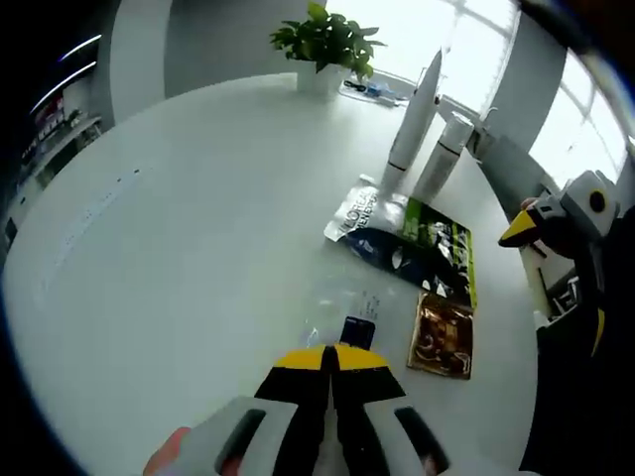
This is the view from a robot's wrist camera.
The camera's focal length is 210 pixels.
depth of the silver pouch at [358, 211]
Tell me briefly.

In this image, the depth of the silver pouch at [358, 211] is roughly 20 cm.

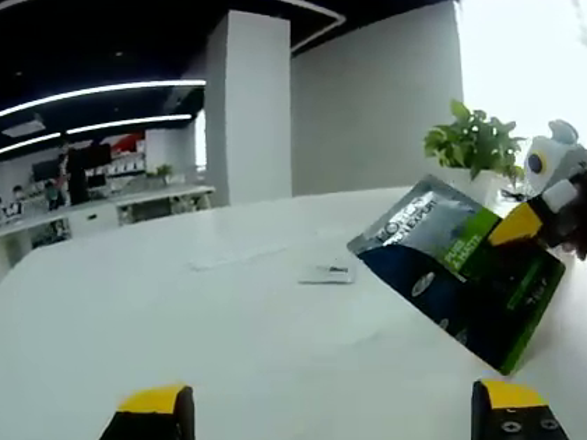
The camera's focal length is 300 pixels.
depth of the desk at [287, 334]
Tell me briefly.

In this image, the depth of the desk at [287, 334] is roughly 23 cm.

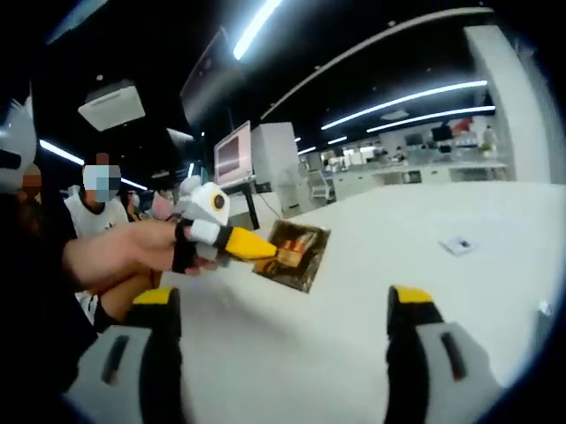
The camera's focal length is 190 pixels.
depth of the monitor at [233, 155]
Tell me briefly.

In this image, the depth of the monitor at [233, 155] is roughly 81 cm.

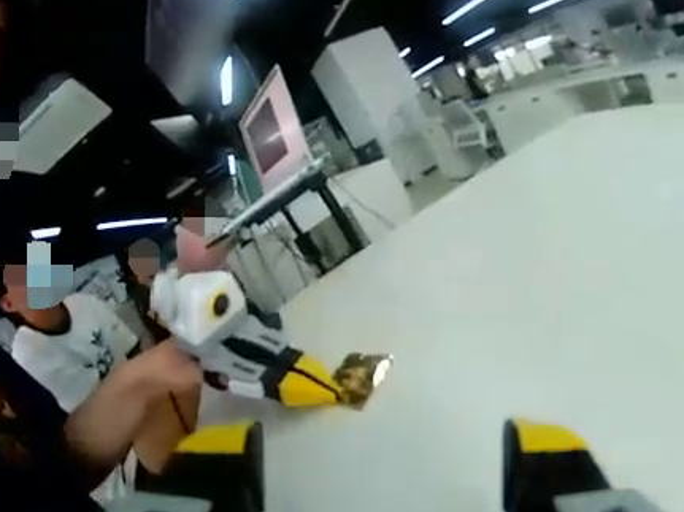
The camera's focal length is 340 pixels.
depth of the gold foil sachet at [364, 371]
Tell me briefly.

In this image, the depth of the gold foil sachet at [364, 371] is roughly 29 cm.

